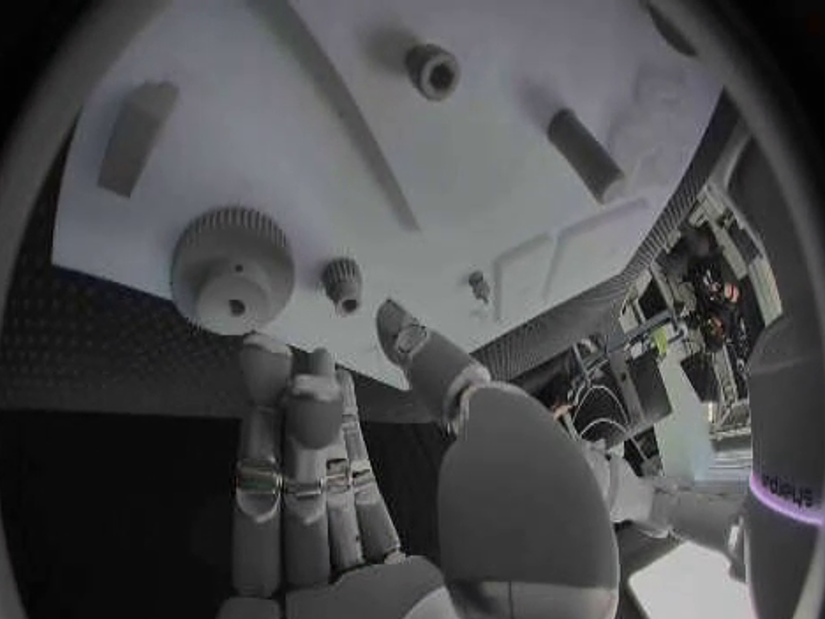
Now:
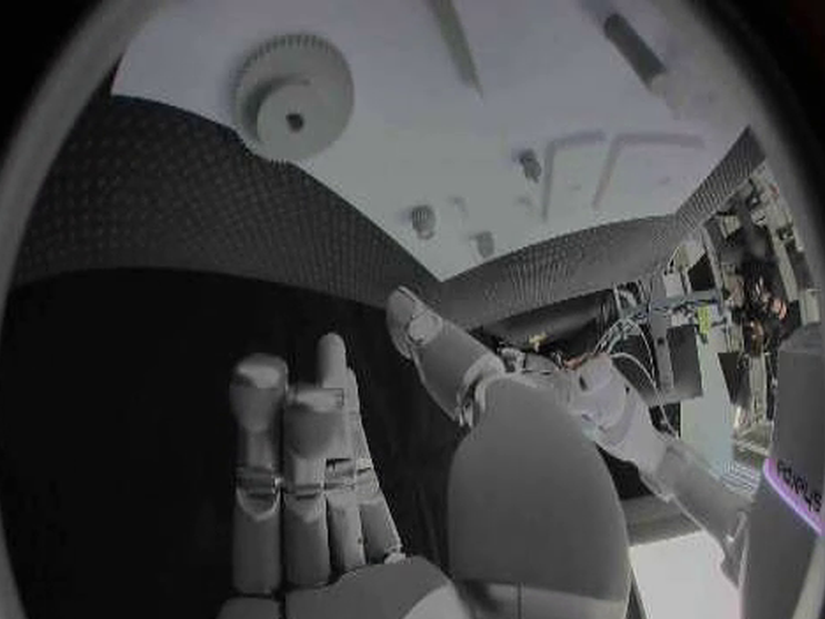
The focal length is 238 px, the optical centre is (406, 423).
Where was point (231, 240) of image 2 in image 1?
[196, 393]
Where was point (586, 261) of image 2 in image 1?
[542, 337]
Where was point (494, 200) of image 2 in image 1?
[447, 320]
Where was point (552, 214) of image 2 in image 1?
[505, 315]
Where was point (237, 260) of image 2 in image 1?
[203, 407]
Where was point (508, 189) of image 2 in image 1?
[460, 308]
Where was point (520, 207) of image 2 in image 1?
[473, 318]
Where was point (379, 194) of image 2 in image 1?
[334, 342]
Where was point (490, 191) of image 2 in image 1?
[443, 314]
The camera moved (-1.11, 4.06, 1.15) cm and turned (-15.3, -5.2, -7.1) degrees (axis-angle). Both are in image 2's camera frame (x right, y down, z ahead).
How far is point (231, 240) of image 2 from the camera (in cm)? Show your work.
Same point in image 1: (196, 393)
Lens distortion: too large to triangulate
Estimated depth ~ 14.7 cm
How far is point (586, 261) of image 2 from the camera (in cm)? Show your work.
Same point in image 1: (542, 337)
Lens distortion: too large to triangulate
Estimated depth ~ 33.2 cm
